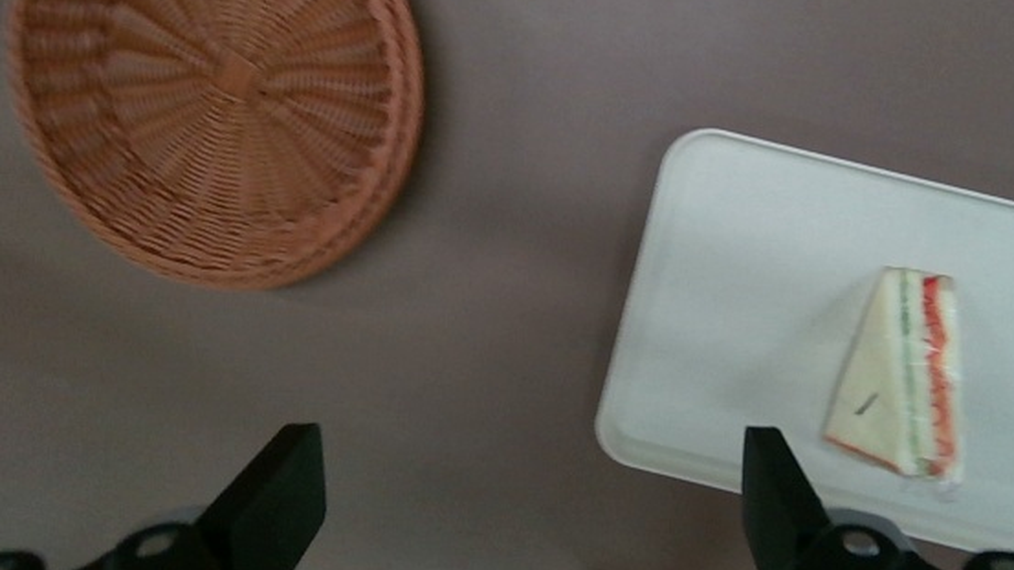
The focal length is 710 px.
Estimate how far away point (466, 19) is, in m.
0.506
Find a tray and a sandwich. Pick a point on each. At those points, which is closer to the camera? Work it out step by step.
Tray: pixel (771, 288), depth ≈ 52.3 cm
Sandwich: pixel (899, 371), depth ≈ 46.9 cm
Comparison: 46.9 < 52.3
Closer: sandwich
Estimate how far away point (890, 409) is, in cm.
46.2
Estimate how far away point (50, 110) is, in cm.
50.1
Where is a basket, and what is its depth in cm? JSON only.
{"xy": [215, 92], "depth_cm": 51.4}
